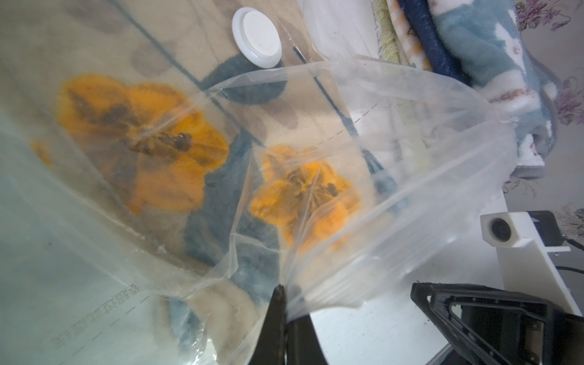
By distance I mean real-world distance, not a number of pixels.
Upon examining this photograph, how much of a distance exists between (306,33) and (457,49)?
0.20 m

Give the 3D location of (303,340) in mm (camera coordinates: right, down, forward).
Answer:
(4, 47, 64)

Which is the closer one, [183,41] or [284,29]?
[183,41]

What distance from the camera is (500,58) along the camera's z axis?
0.24 m

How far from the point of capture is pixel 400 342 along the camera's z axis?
267 mm

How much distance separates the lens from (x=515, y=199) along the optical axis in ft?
1.66

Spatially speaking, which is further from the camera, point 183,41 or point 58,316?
point 183,41

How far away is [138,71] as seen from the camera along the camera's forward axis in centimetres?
15.3

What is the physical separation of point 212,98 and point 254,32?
0.08 metres

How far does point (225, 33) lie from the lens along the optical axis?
0.20 m

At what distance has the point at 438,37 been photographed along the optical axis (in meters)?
0.28

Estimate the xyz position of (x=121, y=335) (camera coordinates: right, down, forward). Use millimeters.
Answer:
(-119, 103, 144)

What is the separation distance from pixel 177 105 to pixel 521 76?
36.4cm

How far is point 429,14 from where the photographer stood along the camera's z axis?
280 millimetres

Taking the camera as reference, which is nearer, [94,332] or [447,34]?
[94,332]

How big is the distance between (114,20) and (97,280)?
0.17m

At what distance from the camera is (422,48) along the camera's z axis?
297 mm
